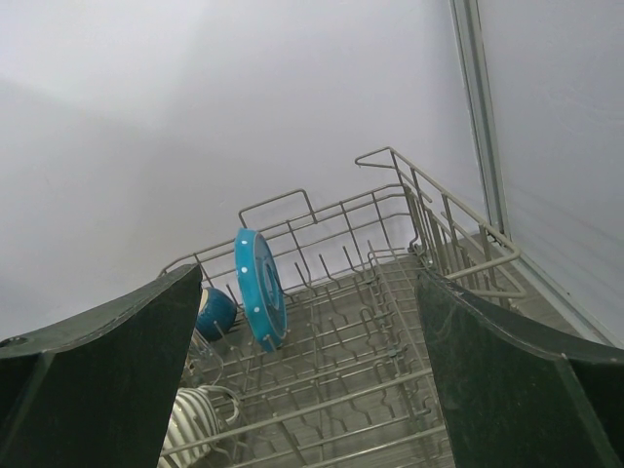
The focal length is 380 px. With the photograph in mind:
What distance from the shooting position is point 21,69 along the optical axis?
0.644 metres

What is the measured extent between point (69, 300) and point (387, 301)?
699mm

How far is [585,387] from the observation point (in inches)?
2.22

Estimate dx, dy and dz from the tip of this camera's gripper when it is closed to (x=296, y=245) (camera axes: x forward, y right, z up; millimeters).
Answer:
(614, -30, -5)

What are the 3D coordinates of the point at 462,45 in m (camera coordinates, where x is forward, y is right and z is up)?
(0.630, 0.248, 0.313)

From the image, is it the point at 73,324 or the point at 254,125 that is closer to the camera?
the point at 73,324

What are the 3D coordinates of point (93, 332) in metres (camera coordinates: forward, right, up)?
(0.082, -0.048, -0.022)

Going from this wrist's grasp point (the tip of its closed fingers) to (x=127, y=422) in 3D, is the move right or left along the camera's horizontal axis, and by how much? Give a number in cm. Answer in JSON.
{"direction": "left", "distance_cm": 4.3}

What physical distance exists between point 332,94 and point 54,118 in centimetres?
50.1

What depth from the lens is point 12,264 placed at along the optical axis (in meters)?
0.803

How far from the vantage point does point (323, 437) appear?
469 mm

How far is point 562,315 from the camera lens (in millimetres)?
512

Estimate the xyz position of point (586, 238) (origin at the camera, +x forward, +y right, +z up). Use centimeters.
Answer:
(50.0, 36.2, -0.6)

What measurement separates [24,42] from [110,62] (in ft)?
0.452

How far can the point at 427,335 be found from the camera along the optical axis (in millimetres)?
134

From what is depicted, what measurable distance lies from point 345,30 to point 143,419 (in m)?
0.658

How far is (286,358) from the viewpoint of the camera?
61.8cm

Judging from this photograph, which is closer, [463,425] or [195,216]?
[463,425]

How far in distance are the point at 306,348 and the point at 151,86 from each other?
1.705ft

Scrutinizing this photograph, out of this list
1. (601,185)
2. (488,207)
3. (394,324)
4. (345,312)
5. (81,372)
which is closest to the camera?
(81,372)

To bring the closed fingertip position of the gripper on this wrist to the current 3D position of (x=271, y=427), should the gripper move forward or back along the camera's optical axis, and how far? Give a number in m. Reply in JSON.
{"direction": "forward", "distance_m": 0.362}

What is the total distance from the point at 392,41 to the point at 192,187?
44.5 centimetres

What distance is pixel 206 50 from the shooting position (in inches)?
24.98

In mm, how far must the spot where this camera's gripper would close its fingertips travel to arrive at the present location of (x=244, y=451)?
437

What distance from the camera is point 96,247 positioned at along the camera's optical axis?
0.789 meters

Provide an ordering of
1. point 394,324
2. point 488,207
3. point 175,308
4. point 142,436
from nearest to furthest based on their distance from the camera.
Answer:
point 142,436
point 175,308
point 394,324
point 488,207

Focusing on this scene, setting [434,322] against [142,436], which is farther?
[434,322]
